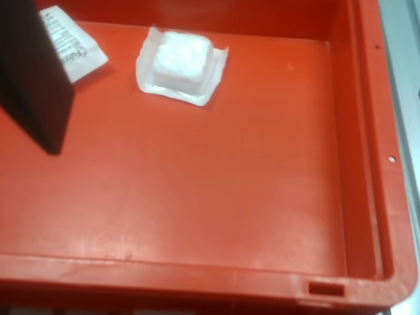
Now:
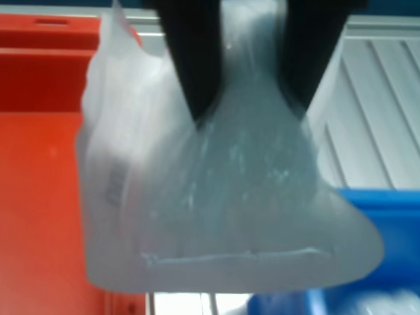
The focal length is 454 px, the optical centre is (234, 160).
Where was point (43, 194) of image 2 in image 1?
[287, 96]
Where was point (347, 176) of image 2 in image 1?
out of view
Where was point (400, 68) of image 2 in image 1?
out of view
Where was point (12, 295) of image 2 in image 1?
[273, 159]
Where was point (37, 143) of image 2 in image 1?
[279, 60]
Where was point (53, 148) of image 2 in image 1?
[290, 64]
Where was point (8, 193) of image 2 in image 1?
[263, 93]
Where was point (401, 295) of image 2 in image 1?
out of view
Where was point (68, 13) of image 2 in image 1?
out of view
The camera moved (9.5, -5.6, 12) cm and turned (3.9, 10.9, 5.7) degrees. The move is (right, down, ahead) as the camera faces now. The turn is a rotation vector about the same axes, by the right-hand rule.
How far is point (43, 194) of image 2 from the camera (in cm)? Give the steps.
Match in image 1: (287, 96)
Lens distortion: small
Without the rotation = (287, 96) rotated by (-3.9, -10.9, -5.7) degrees = (195, 127)
Disparity in x = 195 - 43 = 152 px
Pixels from centre = 195 - 234 = -39 px
Depth = (focal length · move right - pixels from centre · move ahead) / disparity = (454 · 9.5 - (-39) · 12) / 152 = (4313 - (-468)) / 152 = 4781 / 152 = 31.5 cm
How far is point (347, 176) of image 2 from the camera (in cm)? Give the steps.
Match in image 1: out of view, so can't triangulate
Depth ≈ 37.6 cm
